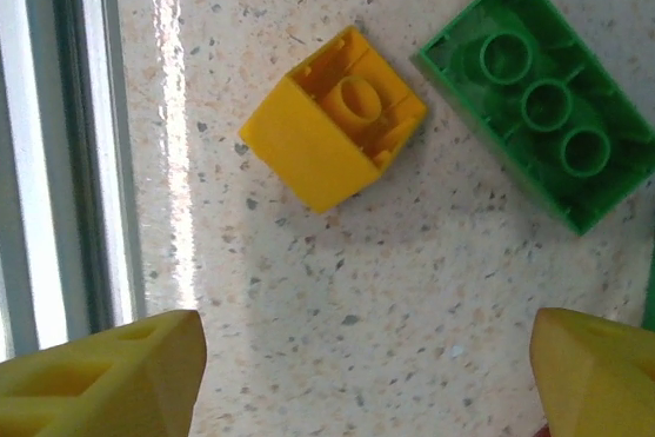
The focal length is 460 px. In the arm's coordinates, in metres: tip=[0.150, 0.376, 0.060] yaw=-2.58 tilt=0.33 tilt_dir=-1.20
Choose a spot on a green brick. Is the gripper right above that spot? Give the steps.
Green brick: pixel (546, 98)
Where the gripper would land: (356, 254)
Gap right in the picture: about 0.050 m
Gap up in the picture: about 0.047 m
Picture right, in the arm's axes = (cos(yaw), sin(yaw)) = (cos(-2.58), sin(-2.58)) = (-0.846, -0.533)
Picture up, in the arm's axes = (-sin(yaw), cos(yaw)) = (0.533, -0.846)
Move = gap right * picture right + gap up * picture up = 0.050 * (-0.846, -0.533) + 0.047 * (0.533, -0.846) = (-0.017, -0.066) m
New position = tip + move = (0.150, 0.376) + (-0.017, -0.066) = (0.133, 0.310) m
Distance to move = sqrt((-0.017)^2 + (-0.066)^2) = 0.068 m
Lined up (within 0.02 m)? 0.068 >= 0.02, so no
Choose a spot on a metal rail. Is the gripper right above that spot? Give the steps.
Metal rail: pixel (53, 110)
Where the gripper would land: (356, 254)
Gap right in the picture: about -0.086 m
Gap up in the picture: about 0.045 m
Picture right, in the arm's axes = (cos(yaw), sin(yaw)) = (cos(-2.58), sin(-2.58)) = (-0.846, -0.533)
Picture up, in the arm's axes = (-sin(yaw), cos(yaw)) = (0.533, -0.846)
Move = gap right * picture right + gap up * picture up = -0.086 * (-0.846, -0.533) + 0.045 * (0.533, -0.846) = (0.097, 0.008) m
New position = tip + move = (0.150, 0.376) + (0.097, 0.008) = (0.247, 0.384) m
Distance to move = sqrt(0.097^2 + 0.008^2) = 0.097 m
Lined up (within 0.02 m)? 0.097 >= 0.02, so no
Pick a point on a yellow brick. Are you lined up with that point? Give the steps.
Yellow brick: pixel (334, 117)
Where the gripper would land: (356, 254)
Gap right in the picture: about -0.005 m
Gap up in the picture: about 0.042 m
Picture right, in the arm's axes = (cos(yaw), sin(yaw)) = (cos(-2.58), sin(-2.58)) = (-0.846, -0.533)
Picture up, in the arm's axes = (-sin(yaw), cos(yaw)) = (0.533, -0.846)
Move = gap right * picture right + gap up * picture up = -0.005 * (-0.846, -0.533) + 0.042 * (0.533, -0.846) = (0.027, -0.033) m
New position = tip + move = (0.150, 0.376) + (0.027, -0.033) = (0.177, 0.343) m
Distance to move = sqrt(0.027^2 + (-0.033)^2) = 0.043 m
Lined up (within 0.02 m)? 0.043 >= 0.02, so no
